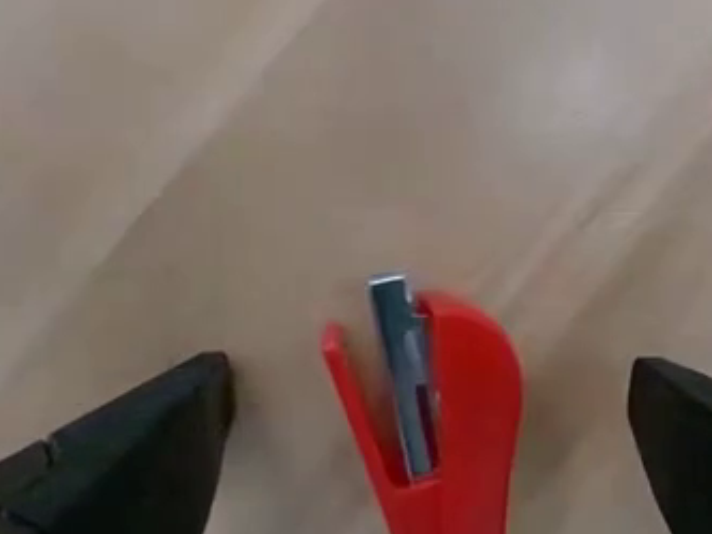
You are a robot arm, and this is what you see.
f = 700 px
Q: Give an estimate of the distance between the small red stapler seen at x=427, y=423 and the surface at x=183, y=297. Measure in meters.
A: Around 0.039 m
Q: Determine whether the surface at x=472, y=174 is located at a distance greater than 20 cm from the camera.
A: No
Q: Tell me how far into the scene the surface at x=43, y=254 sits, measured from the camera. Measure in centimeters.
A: Around 9.9 cm
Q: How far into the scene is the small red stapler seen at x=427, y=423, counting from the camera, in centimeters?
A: Around 9.3 cm
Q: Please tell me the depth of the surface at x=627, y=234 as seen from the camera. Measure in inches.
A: Around 4.1 in
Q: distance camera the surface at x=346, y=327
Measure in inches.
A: Around 4.0 in
